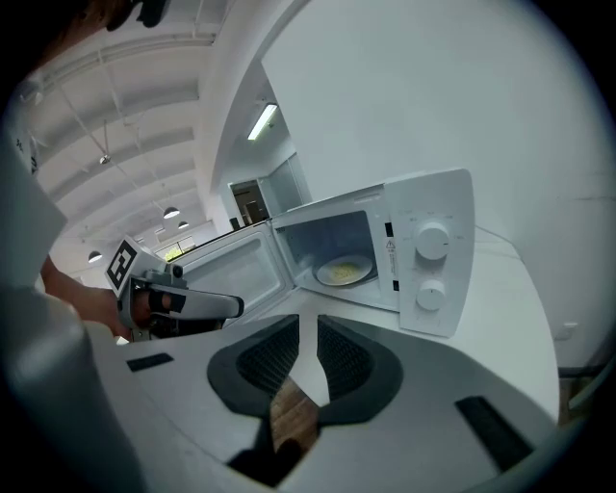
Let me know the depth of pixel <176, 294>. I need it in centimetres. Digits only. -> 11.6
Let me know the depth of pixel <336, 182>. I need it in centimetres. Digits only. -> 67.0
Let me know the depth of pixel <344, 247>. I need it in centimetres. Digits only. -> 57.3
Let me know the depth of pixel <192, 222>. I need it in centimetres. Digits only. -> 485.1
Let me know the depth of pixel <265, 268>. I need it in centimetres. Digits only. -> 43.1
Let me know the depth of pixel <310, 367>. I need it in centimetres. Digits only. -> 22.3
Along the viewing direction, how far away is pixel <216, 205>, in centimetres? Digits only. -> 405.0
